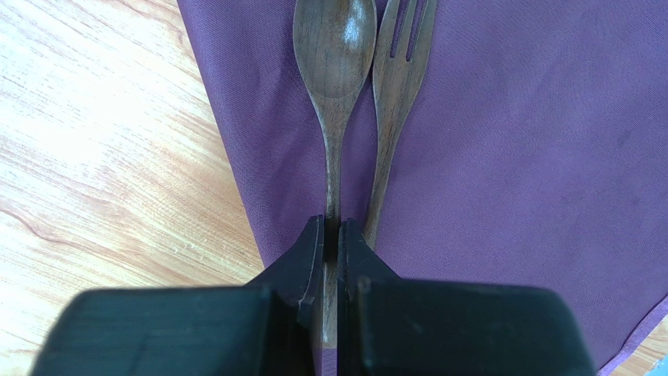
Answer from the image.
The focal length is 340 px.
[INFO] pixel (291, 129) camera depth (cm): 14.6
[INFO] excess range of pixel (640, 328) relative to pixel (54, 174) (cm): 5.9
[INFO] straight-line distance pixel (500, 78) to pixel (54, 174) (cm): 20.3
